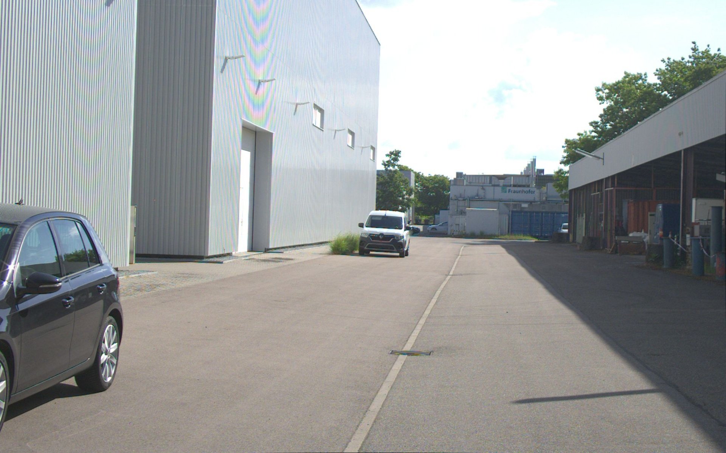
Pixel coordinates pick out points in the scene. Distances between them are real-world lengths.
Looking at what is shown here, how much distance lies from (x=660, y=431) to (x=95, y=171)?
56.9 ft

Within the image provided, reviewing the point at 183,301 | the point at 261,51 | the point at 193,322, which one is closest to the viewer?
the point at 193,322

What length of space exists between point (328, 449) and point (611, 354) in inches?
253

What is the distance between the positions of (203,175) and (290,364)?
78.3ft

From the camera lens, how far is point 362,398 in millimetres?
11438

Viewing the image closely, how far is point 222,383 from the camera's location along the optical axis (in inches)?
465

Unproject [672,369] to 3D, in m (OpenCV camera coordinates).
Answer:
(3.12, 1.47, 12.95)

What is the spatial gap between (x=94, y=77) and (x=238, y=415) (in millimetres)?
15883

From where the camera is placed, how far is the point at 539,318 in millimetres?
20099

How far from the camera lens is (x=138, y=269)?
28233 mm

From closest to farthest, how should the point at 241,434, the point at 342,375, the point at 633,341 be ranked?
the point at 241,434 → the point at 342,375 → the point at 633,341

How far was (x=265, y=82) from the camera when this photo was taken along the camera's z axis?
43.3m

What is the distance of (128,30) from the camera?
26.9 metres

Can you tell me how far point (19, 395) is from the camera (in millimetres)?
8303

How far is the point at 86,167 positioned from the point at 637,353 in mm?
12977

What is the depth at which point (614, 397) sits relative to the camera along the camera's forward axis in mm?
11120

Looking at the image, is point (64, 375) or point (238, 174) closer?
point (64, 375)

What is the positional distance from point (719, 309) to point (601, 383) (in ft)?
35.5

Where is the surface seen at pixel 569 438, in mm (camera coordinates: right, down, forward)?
(1488, 1530, 9219)

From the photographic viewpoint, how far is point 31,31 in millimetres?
21247

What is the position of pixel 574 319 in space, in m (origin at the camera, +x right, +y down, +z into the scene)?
(3.26, 1.48, 19.79)

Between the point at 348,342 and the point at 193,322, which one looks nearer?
the point at 348,342

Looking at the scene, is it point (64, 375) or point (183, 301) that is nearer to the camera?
point (64, 375)
